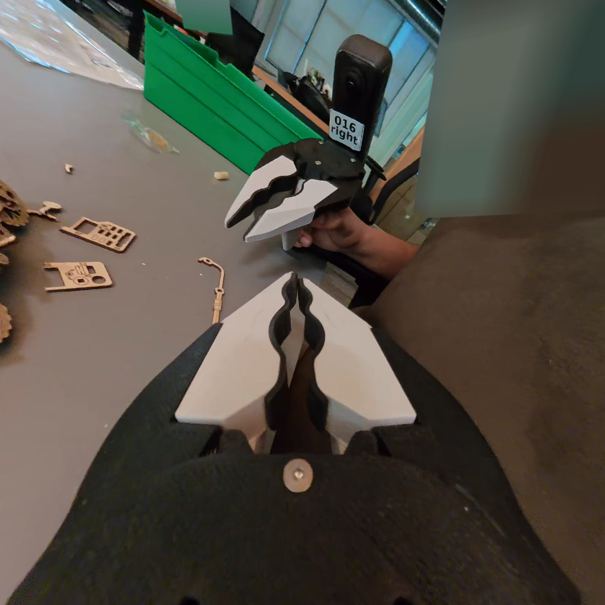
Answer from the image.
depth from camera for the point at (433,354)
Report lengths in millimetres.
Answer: 174 mm or so.
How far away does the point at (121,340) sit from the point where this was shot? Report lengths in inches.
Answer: Somewhere near 6.0 in.
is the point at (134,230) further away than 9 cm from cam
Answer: yes
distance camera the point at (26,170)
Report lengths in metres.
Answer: It's roughly 0.195 m from the lens.
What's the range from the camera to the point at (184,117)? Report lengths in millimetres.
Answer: 423 mm from the camera.
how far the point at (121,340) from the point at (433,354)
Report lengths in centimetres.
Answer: Estimated: 20.0 cm.
